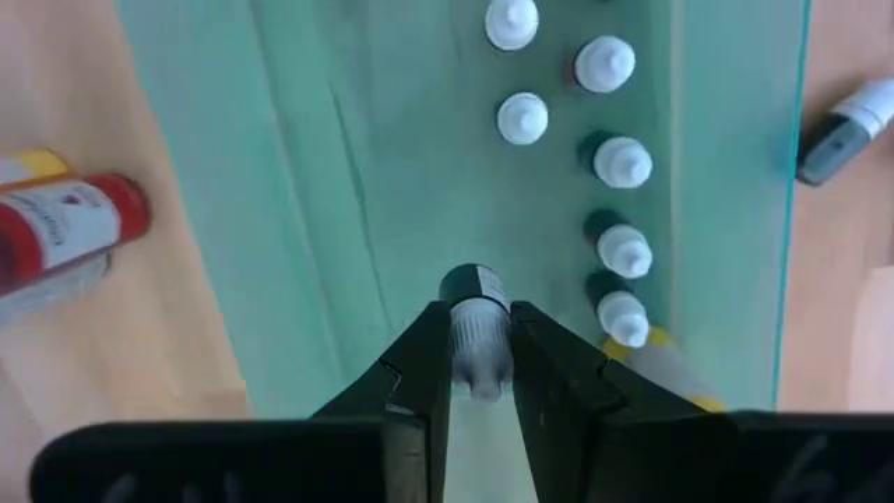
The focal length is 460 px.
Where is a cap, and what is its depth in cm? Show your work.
Position in the image: (606, 57)
Endpoints: (574, 64), (634, 64)
Span in pixels = 634 − 574 = 60 px
Real span ≈ 2.0 cm
Distance from the camera = focal length × real span ÷ span in pixels = 460 × 2.0 ÷ 60 = 15.3 cm
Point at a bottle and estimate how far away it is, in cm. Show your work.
Position in the image: (73, 217)
Endpoints: (49, 183), (78, 259)
Span in pixels = √((78 − 49)² + (259 − 183)²) = 81 px
Real span ≈ 3.3 cm
Distance from the camera = focal length × real span ÷ span in pixels = 460 × 3.3 ÷ 81 = 18.7 cm
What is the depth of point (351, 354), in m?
0.235
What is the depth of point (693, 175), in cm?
19.4
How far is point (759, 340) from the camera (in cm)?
21.6
